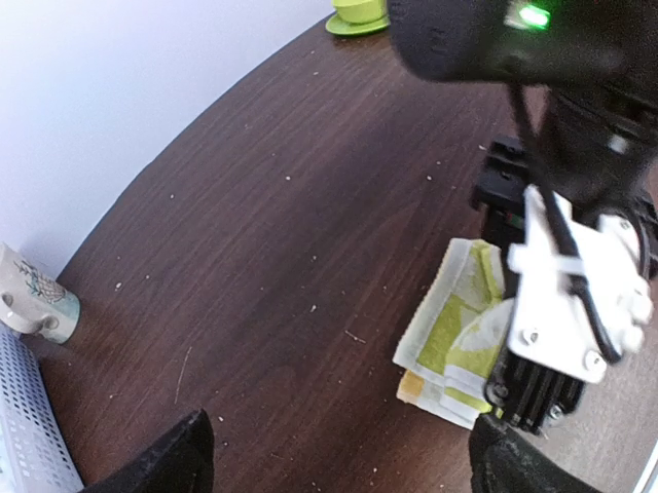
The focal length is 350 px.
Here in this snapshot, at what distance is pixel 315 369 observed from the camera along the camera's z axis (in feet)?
0.828

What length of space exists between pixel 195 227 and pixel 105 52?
0.314 m

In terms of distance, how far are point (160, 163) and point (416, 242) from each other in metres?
0.428

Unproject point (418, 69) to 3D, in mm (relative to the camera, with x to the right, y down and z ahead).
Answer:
(22, -50, 82)

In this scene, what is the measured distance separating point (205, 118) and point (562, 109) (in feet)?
1.776

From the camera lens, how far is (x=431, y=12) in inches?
2.65

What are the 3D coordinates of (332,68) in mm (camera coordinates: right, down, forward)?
(-8, -288, 476)

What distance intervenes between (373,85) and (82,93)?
42.0 centimetres

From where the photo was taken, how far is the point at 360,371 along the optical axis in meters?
0.242

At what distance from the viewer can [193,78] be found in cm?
49.4

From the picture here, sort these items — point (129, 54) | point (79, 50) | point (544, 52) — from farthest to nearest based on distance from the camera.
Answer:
1. point (129, 54)
2. point (79, 50)
3. point (544, 52)

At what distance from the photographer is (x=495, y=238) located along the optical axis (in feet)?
0.502

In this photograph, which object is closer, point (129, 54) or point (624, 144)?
point (624, 144)

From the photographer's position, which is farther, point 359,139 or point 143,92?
point 143,92

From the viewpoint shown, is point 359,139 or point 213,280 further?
point 359,139

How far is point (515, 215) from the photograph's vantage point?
0.137m

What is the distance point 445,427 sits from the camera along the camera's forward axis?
8.01 inches

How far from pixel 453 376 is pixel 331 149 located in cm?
28.1

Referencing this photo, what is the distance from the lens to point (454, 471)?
7.33 inches

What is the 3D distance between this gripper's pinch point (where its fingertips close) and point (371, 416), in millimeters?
143

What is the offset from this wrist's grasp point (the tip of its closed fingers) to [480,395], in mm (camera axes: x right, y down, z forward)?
(73, 20, 67)

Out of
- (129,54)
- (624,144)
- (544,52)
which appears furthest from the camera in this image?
(129,54)

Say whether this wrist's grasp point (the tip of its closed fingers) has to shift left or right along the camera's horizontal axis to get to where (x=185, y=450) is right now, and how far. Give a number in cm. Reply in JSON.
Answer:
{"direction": "left", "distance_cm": 4.1}

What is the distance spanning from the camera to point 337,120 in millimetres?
399

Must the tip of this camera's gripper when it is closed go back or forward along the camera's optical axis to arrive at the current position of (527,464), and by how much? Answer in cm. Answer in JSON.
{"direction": "back", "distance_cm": 3.3}

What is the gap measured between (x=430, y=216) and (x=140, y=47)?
1.590 ft

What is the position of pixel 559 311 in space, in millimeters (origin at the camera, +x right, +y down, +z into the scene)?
(72, 18, 96)
